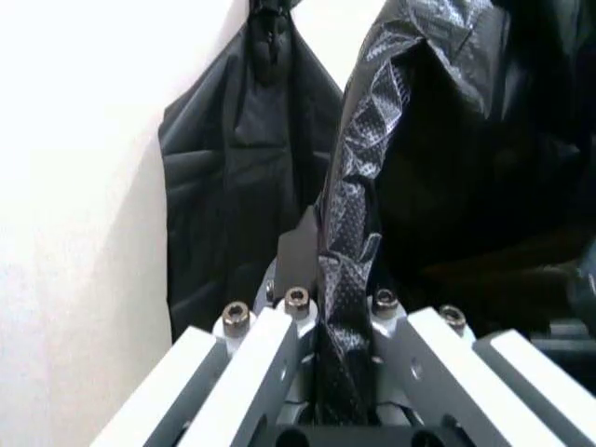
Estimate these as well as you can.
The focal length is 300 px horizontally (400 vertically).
Could you estimate how far the spot at <225, 118> is from the camera? Tell me briefly.
14.1 in from the camera.

At what distance from the camera does the spot at <120, 371> appear? Tell me briefly.
I'd estimate 14.7 in.

How far is the spot at <107, 305> from me, looking through this camera? Tell me briefly.
Around 14.1 in.

Estimate the real-world distance between the spot at <225, 118> and the spot at <255, 80>. Tell me briefly.
Around 2.2 in.

What's the spatial distance between the spot at <107, 305> and the spot at <170, 88>? Tell me briefly.
Roughly 8.2 in.

